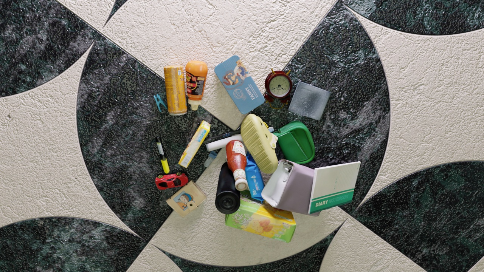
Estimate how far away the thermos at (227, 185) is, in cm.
103.1
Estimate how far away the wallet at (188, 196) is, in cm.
116.0
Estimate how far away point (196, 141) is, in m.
1.058
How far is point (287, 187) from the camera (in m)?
1.032
